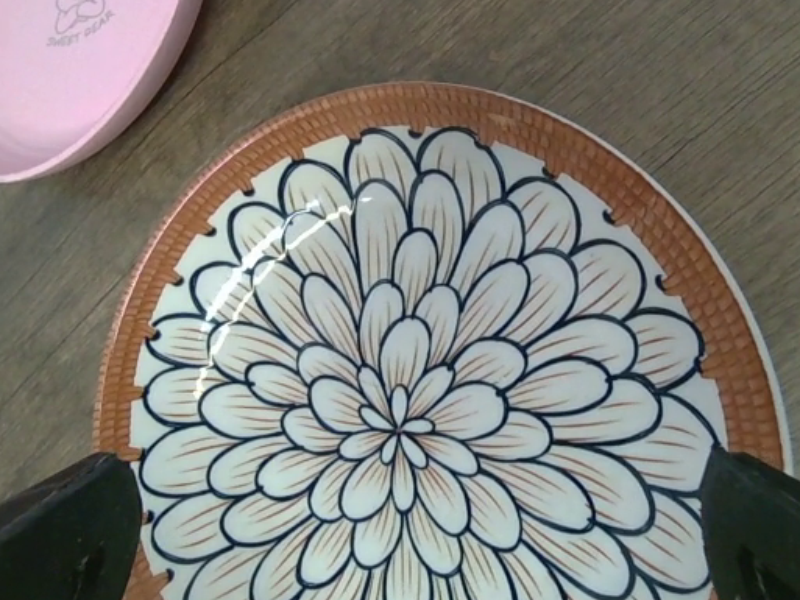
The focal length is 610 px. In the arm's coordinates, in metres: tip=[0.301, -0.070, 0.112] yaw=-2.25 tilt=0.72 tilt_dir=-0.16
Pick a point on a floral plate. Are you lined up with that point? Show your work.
Floral plate: at (431, 365)
Where the gripper would land if it went straight down: (540, 440)
Error right in the picture ≈ -0.034 m
Error up in the picture ≈ 0.021 m
Picture right, in the arm's axes = (cos(yaw), sin(yaw)) = (cos(-2.25), sin(-2.25)) = (-0.628, -0.778)
Picture up, in the arm's axes = (-sin(yaw), cos(yaw)) = (0.778, -0.628)
Move = error right × picture right + error up × picture up = -0.034 × (-0.628, -0.778) + 0.021 × (0.778, -0.628) = (0.038, 0.013) m
Goal = tip + move = (0.301, -0.070) + (0.038, 0.013) = (0.339, -0.057) m
Length of the move = √(0.038² + 0.013²) = 0.040 m
Lined up (within 0.02 m)? 0.040 ≥ 0.02, so no
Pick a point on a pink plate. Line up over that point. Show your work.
Pink plate: at (56, 5)
Where the gripper would land if it went straight down: (540, 440)
Error right in the picture ≈ -0.230 m
Error up in the picture ≈ 0.196 m
Picture right, in the arm's axes = (cos(yaw), sin(yaw)) = (cos(-2.25), sin(-2.25)) = (-0.628, -0.778)
Picture up, in the arm's axes = (-sin(yaw), cos(yaw)) = (0.778, -0.628)
Move = error right × picture right + error up × picture up = -0.230 × (-0.628, -0.778) + 0.196 × (0.778, -0.628) = (0.297, 0.056) m
Goal = tip + move = (0.301, -0.070) + (0.297, 0.056) = (0.598, -0.014) m
Length of the move = √(0.297² + 0.056²) = 0.302 m
Lined up already (within 0.02 m)? 0.302 ≥ 0.02, so no
